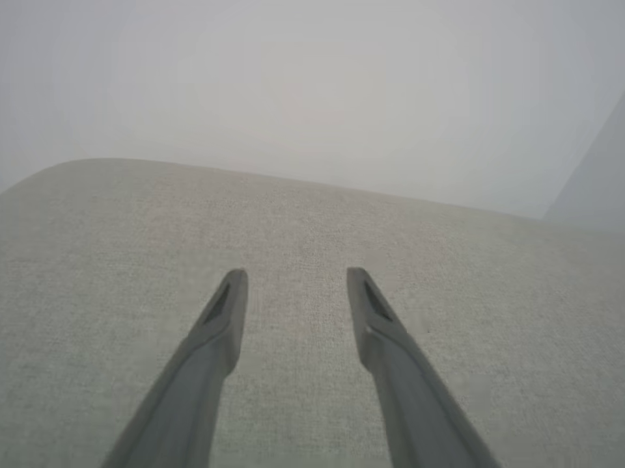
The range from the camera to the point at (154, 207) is 12.7 inches.
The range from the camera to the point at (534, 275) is 12.3 inches.
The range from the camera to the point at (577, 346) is 10.0 inches.
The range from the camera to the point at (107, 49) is 19.8 inches.
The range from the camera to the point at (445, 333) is 9.7 inches.
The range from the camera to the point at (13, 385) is 6.6 inches.
